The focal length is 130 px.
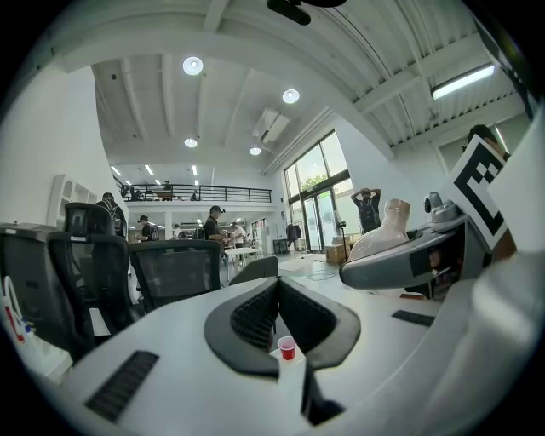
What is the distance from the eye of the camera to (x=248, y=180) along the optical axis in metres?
6.021

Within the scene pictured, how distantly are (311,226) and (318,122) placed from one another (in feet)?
12.676

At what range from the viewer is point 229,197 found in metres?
5.467

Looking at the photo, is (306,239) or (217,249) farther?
(306,239)

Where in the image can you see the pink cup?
[288, 347]

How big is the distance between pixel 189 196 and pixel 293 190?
4.531 meters

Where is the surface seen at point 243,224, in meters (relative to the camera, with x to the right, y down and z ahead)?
(-1.608, 0.436, 6.382)

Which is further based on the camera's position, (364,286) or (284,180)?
(284,180)

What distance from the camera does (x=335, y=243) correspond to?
347.8cm

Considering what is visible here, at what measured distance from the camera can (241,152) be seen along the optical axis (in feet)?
18.314

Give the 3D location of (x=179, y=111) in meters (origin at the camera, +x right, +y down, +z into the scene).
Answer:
(-3.237, -3.554, 3.007)

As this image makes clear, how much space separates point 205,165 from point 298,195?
13.779 feet

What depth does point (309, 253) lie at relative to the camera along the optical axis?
16.052 feet

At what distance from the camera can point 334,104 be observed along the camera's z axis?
45.65 inches

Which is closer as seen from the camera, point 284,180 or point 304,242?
point 304,242

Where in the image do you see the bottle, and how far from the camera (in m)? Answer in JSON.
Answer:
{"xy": [383, 235], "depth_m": 0.114}

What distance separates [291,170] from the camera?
5892 millimetres

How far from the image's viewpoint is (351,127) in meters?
3.120

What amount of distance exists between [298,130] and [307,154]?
1087 mm
